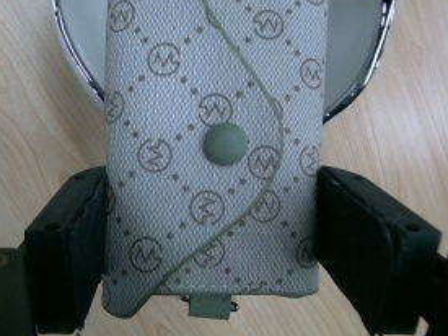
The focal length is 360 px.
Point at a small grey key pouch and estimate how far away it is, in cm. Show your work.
Location: (214, 126)
Opposite edges: (109, 142), (317, 145)
Span in pixels = √((317 − 109)² + (145 − 142)²) = 208 px
Physical span ≈ 5.2 cm
Depth = focal length × physical span ÷ span in pixels = 360 × 5.2 ÷ 208 = 9.0 cm
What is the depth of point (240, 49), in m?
0.086
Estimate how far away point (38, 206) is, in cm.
19.9
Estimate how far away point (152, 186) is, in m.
0.087
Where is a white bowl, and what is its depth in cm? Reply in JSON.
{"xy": [360, 46], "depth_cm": 13.5}
